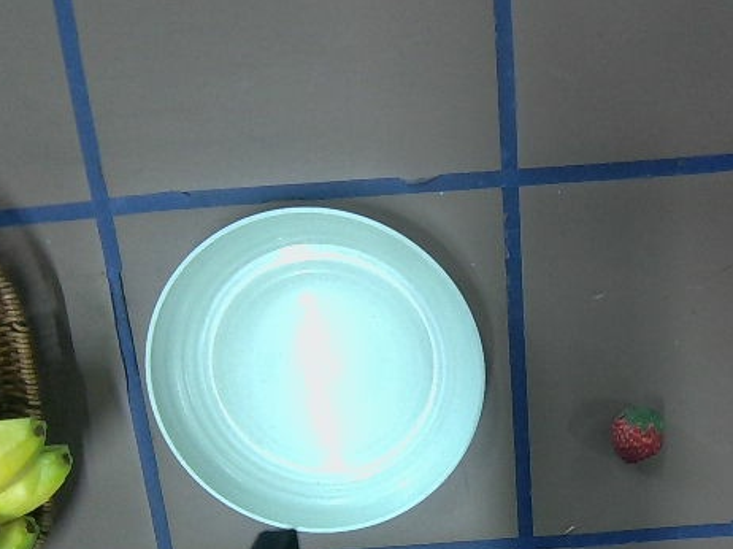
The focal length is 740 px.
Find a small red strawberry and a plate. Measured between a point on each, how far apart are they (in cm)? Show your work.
Small red strawberry: at (638, 427), depth ≈ 44.8 cm
Plate: at (318, 364), depth ≈ 45.2 cm
Gap across the image ≈ 19.8 cm
Depth gap = 45.2 − 44.8 = 0.4 cm
Total distance = √(gap across the image² + depth gap²) = √(19.8² + 0.4²) = 19.8 cm
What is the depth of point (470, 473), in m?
0.48
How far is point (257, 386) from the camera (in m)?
0.45
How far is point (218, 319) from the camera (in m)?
0.44
